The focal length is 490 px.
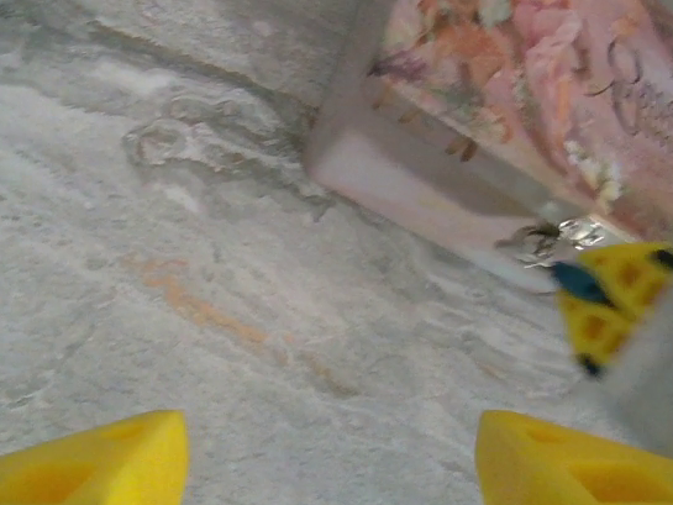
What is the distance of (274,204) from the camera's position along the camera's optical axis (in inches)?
9.66

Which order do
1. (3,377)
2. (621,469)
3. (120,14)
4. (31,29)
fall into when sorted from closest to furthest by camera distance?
(621,469)
(3,377)
(31,29)
(120,14)

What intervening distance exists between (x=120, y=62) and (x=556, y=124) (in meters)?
0.208

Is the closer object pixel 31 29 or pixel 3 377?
pixel 3 377

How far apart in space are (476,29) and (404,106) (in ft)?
0.200

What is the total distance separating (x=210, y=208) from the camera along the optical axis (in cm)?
23.0

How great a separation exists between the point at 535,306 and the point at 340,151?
165 mm

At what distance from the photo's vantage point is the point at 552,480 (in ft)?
0.214

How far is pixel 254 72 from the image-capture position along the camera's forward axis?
10.32 inches

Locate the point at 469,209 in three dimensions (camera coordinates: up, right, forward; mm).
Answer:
(21, 65, 240)

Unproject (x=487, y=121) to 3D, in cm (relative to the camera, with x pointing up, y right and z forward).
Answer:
(5.4, 6.2, 20.0)

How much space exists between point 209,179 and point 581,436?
0.197 metres

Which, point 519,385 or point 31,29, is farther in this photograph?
point 519,385

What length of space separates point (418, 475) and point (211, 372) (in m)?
0.114

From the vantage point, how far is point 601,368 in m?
0.178

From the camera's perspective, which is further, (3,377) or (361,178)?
(361,178)

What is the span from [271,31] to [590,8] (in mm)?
175

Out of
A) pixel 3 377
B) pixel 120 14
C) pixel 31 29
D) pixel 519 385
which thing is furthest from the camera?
pixel 519 385

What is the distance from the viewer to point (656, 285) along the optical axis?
0.170m

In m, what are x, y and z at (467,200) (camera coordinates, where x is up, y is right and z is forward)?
(0.025, 0.062, 0.234)

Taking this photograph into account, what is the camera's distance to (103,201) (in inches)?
8.26

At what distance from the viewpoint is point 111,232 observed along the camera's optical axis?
0.208 meters

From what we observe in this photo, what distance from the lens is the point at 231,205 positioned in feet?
0.772
